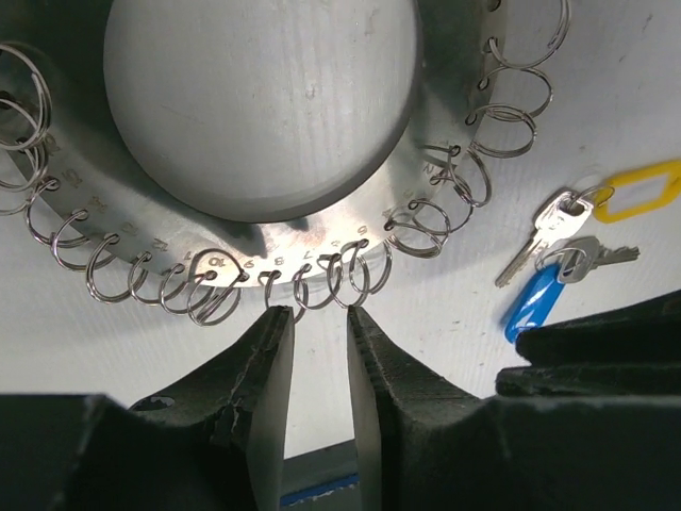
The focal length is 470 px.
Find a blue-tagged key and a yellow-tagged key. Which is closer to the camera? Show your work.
Blue-tagged key: pixel (531, 309), depth ≈ 22.9 cm
Yellow-tagged key: pixel (647, 188), depth ≈ 20.1 cm
Compare the depths: 20.1 < 22.9
Answer: yellow-tagged key
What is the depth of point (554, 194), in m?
0.191
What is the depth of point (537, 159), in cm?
17.7
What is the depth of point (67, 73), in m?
0.106
